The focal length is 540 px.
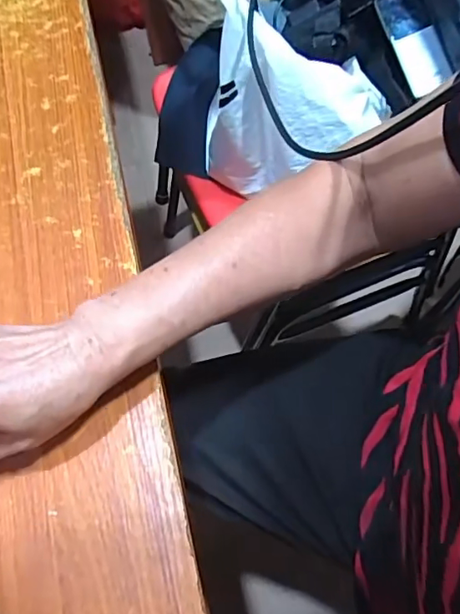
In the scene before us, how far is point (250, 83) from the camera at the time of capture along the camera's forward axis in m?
0.544

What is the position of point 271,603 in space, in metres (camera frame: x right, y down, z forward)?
(0.062, 0.466, 0.831)

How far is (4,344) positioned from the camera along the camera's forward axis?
1.027ft

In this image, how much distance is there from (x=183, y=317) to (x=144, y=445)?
0.095 metres

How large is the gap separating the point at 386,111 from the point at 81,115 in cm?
34.3

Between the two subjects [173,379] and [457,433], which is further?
[173,379]

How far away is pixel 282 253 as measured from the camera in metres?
0.358

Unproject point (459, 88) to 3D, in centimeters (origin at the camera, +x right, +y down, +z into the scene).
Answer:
(10.6, -10.1, 26.1)

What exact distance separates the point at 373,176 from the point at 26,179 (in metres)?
0.285

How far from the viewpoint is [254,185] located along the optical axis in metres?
0.647

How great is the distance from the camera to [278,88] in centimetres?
51.7

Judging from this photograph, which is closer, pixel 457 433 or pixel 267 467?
pixel 457 433

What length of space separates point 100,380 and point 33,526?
0.366ft

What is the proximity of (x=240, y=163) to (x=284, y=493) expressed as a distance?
0.356m

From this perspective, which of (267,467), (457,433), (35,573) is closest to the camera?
(457,433)

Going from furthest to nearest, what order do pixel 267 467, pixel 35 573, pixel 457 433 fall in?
pixel 267 467
pixel 35 573
pixel 457 433

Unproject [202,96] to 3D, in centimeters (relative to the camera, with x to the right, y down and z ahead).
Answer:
(-3.8, -26.5, 68.9)

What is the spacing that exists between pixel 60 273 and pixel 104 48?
1149 mm

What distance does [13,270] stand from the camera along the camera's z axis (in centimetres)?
41.5

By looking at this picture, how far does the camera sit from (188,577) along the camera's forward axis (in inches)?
12.83

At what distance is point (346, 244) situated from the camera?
37.1cm

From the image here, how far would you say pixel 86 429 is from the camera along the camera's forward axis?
0.366m
